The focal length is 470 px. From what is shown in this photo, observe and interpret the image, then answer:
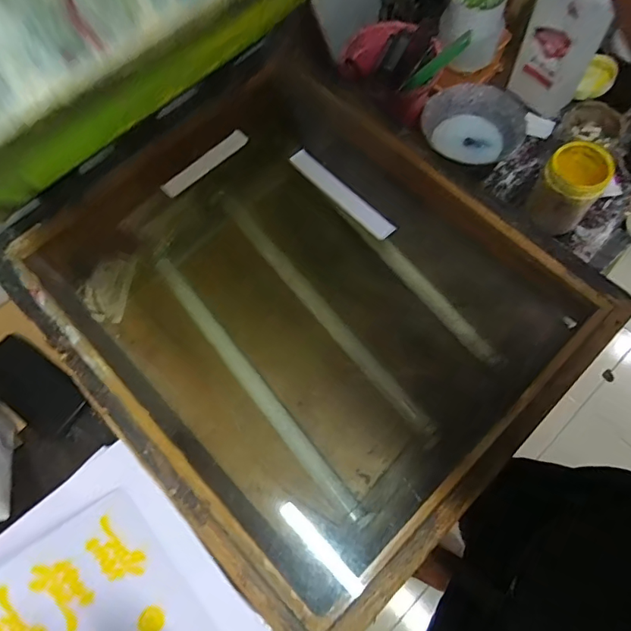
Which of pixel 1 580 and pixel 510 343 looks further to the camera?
pixel 510 343

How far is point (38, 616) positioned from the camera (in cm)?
47.0

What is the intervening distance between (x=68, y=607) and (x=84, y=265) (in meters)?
0.418

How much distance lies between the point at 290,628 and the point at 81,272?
1.705ft

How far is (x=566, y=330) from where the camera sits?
0.599 metres

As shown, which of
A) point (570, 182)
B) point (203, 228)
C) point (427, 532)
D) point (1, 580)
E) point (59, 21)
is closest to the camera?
point (59, 21)

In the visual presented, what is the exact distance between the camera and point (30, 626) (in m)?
0.463

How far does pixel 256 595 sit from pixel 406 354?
36.2 cm

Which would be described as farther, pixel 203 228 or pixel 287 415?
pixel 203 228

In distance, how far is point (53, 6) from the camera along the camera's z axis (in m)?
0.142

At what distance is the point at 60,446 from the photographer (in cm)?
63.2

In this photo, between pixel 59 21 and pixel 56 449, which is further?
pixel 56 449

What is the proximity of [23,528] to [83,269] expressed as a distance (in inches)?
13.09

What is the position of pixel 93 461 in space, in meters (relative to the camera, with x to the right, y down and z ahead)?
(-0.262, 0.173, 0.559)

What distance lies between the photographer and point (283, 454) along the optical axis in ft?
1.900

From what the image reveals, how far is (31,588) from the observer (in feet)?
1.581

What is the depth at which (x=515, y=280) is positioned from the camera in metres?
0.631

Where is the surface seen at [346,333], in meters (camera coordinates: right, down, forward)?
(0.041, 0.024, 0.609)

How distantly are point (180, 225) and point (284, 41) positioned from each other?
0.993 ft

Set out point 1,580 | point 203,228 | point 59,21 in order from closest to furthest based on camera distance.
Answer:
point 59,21 < point 1,580 < point 203,228

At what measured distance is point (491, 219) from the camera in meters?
0.564

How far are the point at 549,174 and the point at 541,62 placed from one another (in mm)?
212

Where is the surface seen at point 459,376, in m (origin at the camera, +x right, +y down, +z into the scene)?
(0.198, 0.084, 0.637)
